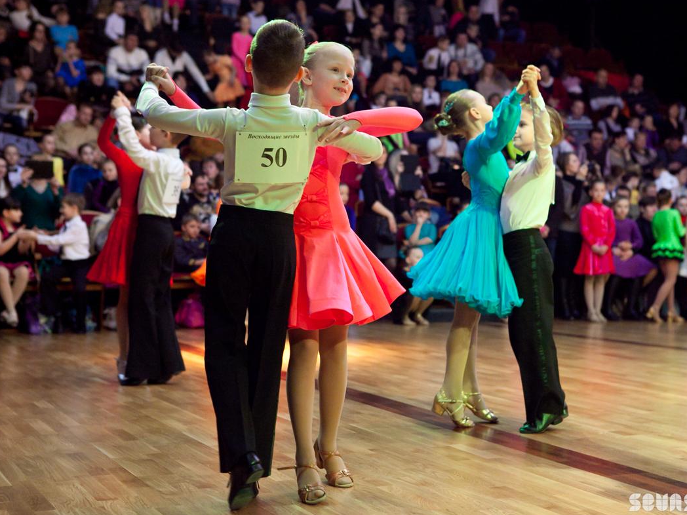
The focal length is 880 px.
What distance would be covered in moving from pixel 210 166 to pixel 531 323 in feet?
17.8

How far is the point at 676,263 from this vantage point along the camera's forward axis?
961cm

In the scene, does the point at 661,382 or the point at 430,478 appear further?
the point at 661,382

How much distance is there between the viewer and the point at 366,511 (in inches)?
103

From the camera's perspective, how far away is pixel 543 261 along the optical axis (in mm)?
3852

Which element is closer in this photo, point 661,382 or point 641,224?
point 661,382

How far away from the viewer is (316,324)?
2.77m

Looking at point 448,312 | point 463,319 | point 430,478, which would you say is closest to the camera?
point 430,478

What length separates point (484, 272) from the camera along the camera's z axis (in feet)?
12.5

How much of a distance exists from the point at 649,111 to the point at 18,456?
38.8ft

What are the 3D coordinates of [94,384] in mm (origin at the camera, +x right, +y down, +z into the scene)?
(-1383, 709, 4924)

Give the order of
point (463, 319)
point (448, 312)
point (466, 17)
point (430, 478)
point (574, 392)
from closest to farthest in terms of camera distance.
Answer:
point (430, 478), point (463, 319), point (574, 392), point (448, 312), point (466, 17)

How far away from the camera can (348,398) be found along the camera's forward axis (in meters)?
4.55

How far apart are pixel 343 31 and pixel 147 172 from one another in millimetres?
7650

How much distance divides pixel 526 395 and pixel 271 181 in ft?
5.95

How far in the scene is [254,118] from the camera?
2618mm

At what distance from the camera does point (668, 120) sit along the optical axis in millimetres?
12895

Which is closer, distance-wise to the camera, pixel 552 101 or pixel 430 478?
pixel 430 478

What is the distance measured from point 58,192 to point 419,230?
3.43m

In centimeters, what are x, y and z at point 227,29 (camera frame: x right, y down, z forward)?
(-147, -287, 1114)

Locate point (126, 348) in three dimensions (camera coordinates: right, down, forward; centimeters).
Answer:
(-125, 52, 508)

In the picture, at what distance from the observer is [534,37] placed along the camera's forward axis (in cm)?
1470

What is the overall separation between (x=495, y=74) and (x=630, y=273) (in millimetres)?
3989
